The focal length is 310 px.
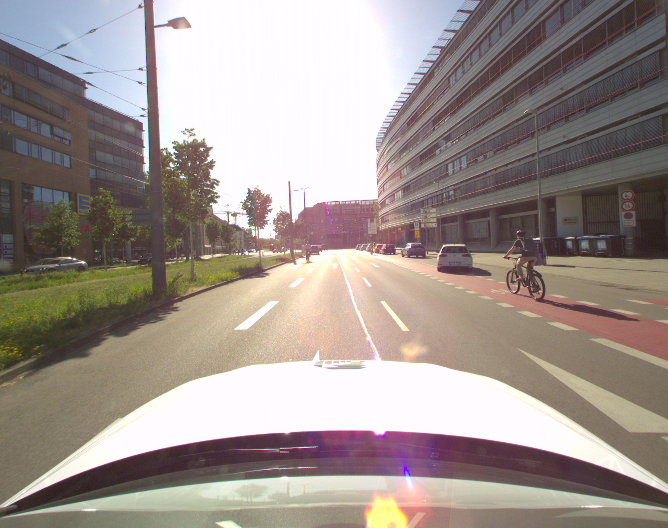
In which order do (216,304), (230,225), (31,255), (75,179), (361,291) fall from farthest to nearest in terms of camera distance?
(230,225), (75,179), (31,255), (361,291), (216,304)

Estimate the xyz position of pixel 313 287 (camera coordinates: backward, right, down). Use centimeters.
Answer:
(-1126, -73, 82)

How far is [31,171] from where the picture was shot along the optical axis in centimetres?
3727

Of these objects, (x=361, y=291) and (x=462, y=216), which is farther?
(x=462, y=216)

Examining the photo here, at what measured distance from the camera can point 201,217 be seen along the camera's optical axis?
13086mm

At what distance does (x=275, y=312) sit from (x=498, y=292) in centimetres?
657

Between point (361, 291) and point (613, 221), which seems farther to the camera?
point (613, 221)

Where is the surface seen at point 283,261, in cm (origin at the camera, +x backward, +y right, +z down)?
(-2679, -439, -24)

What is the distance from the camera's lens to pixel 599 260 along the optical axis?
16.4 metres

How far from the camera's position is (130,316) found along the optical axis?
6.67 meters

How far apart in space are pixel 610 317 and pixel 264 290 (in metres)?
9.12

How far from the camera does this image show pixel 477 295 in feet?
29.0

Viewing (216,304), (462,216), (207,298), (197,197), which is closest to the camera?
(216,304)

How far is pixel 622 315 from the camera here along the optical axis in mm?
6178

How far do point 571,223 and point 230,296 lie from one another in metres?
25.2

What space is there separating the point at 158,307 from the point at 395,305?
589 centimetres

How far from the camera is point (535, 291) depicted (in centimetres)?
816

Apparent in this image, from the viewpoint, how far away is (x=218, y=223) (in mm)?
46324

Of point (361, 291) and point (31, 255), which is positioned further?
point (31, 255)

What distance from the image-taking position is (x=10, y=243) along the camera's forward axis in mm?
35421

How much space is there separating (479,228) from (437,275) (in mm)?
22434

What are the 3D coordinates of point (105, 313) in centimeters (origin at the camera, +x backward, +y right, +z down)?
(-732, -531, 112)

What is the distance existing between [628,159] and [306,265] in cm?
2067
